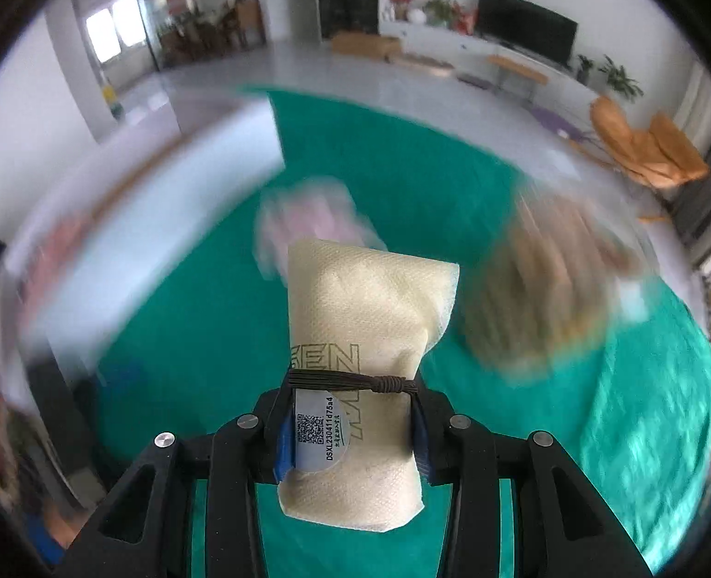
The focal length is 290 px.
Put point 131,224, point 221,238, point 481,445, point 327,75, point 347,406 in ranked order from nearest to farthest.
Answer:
point 481,445
point 347,406
point 131,224
point 221,238
point 327,75

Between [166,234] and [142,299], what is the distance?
8.4 centimetres

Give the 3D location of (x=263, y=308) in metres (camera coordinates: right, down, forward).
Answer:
(-0.089, 0.019, 0.267)

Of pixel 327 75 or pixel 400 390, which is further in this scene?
pixel 327 75

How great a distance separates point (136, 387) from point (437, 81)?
249.8cm

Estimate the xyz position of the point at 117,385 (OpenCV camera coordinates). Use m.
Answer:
(-0.261, 0.105, 0.218)

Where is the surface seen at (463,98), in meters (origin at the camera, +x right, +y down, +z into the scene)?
(0.784, -1.378, 1.616)

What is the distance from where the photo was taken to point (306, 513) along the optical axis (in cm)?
7.6

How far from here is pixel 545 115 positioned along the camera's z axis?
1591mm

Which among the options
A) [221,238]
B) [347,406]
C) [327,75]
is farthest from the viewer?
[327,75]

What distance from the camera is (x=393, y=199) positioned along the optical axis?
0.335 m

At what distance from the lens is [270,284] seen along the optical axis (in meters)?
0.279

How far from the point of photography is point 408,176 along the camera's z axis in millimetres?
357

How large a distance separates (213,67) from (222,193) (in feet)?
11.427

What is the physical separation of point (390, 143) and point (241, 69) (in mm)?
2892

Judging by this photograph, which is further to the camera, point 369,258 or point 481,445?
point 369,258

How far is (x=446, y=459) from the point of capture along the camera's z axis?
0.065 meters

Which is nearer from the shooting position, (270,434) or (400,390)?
(270,434)

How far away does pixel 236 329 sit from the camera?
0.256 metres

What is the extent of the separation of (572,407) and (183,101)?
0.766 metres

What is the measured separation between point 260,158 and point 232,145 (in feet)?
0.183

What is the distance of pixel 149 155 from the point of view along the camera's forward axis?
1.361 ft

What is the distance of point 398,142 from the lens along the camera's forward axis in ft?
1.309
